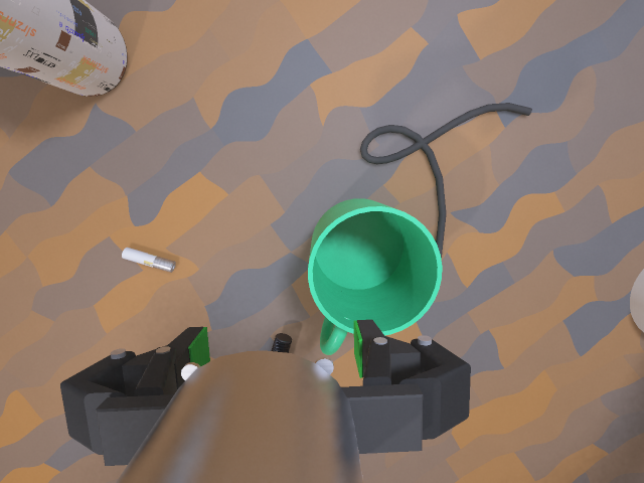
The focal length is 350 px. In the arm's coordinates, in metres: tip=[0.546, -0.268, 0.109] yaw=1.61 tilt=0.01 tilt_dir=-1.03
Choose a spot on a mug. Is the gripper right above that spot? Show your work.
Mug: pixel (370, 269)
Going straight down, the gripper lands at: (302, 254)
Error right in the image: about 0.061 m
Error up in the image: about -0.015 m
Image right, in the arm's axes = (cos(yaw), sin(yaw)) = (cos(1.61), sin(1.61)) = (-0.039, 0.999)
Image up, in the arm's axes = (-sin(yaw), cos(yaw)) = (-0.999, -0.039)
Move = error right * image right + error up * image up = 0.061 * (-0.039, 0.999) + (-0.015) * (-0.999, -0.039) = (0.013, 0.062) m
Goal = tip + move = (0.546, -0.268) + (0.013, 0.062) = (0.559, -0.206) m
Distance to move = sqrt(0.013^2 + 0.062^2) = 0.063 m
Lined up (within 0.02 m)? 0.063 >= 0.02, so no
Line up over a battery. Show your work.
Battery: pixel (149, 260)
Going straight down, the gripper lands at: (302, 254)
Error right in the image: about -0.134 m
Error up in the image: about 0.002 m
Image right, in the arm's axes = (cos(yaw), sin(yaw)) = (cos(1.61), sin(1.61)) = (-0.039, 0.999)
Image up, in the arm's axes = (-sin(yaw), cos(yaw)) = (-0.999, -0.039)
Move = error right * image right + error up * image up = -0.134 * (-0.039, 0.999) + 0.002 * (-0.999, -0.039) = (0.003, -0.134) m
Goal = tip + move = (0.546, -0.268) + (0.003, -0.134) = (0.549, -0.402) m
Distance to move = sqrt(0.003^2 + (-0.134)^2) = 0.134 m
Lined up before moving (within 0.02 m)? 0.134 >= 0.02, so no
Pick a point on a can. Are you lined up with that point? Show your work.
Can: pixel (62, 44)
Going straight down, the gripper lands at: (302, 254)
Error right in the image: about -0.139 m
Error up in the image: about 0.156 m
Image right, in the arm's axes = (cos(yaw), sin(yaw)) = (cos(1.61), sin(1.61)) = (-0.039, 0.999)
Image up, in the arm's axes = (-sin(yaw), cos(yaw)) = (-0.999, -0.039)
Move = error right * image right + error up * image up = -0.139 * (-0.039, 0.999) + 0.156 * (-0.999, -0.039) = (-0.150, -0.145) m
Goal = tip + move = (0.546, -0.268) + (-0.150, -0.145) = (0.396, -0.413) m
Distance to move = sqrt((-0.150)^2 + (-0.145)^2) = 0.209 m
Lined up (within 0.02 m)? 0.209 >= 0.02, so no
